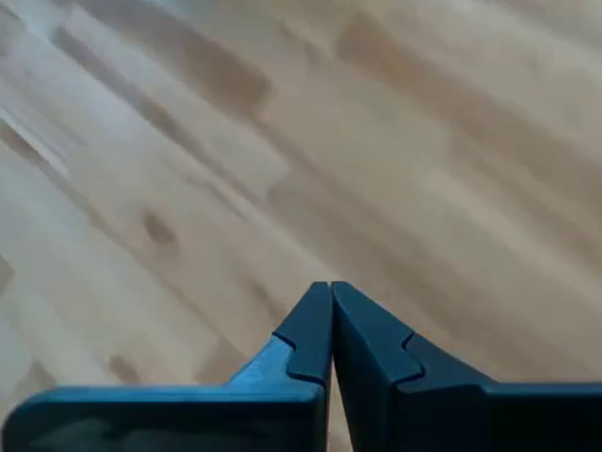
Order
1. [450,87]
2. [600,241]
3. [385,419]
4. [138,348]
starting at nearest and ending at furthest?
[385,419] → [600,241] → [450,87] → [138,348]

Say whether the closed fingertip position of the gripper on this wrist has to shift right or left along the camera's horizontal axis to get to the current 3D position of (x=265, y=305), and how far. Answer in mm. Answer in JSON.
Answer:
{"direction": "left", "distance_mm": 36}

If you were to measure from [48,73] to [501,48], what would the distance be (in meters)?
0.397

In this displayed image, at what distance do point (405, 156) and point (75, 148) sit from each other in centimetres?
29.0

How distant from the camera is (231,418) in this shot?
3.5 cm

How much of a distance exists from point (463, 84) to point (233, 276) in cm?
21.9

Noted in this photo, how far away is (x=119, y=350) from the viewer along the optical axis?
1.079 ft

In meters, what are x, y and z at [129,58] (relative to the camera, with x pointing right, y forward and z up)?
(-0.155, 0.364, 0.151)

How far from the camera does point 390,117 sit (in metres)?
0.299

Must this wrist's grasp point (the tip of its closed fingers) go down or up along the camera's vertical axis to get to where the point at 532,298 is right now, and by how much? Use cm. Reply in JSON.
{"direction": "down", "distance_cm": 2.8}

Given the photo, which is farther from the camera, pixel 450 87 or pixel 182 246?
pixel 182 246

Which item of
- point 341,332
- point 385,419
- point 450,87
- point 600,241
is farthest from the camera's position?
point 450,87

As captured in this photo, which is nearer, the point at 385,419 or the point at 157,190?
the point at 385,419

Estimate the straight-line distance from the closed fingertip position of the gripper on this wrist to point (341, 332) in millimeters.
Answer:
24

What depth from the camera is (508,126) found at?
27.9cm

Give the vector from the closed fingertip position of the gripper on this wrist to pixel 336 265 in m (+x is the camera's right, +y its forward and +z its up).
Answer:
(0.016, 0.186, -0.010)

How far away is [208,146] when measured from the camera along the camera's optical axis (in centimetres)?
33.3

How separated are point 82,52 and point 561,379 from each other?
1.534 feet

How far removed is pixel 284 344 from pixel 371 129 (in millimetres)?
255

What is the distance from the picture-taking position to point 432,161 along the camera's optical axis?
0.288 m

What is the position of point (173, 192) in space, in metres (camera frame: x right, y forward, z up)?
(-0.105, 0.335, 0.027)

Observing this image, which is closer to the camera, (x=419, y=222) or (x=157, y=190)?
(x=419, y=222)

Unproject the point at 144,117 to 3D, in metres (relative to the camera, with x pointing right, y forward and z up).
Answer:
(-0.136, 0.352, 0.094)

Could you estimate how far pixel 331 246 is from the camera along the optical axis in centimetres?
29.8

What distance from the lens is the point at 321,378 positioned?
0.061m

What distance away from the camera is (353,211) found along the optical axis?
297 millimetres
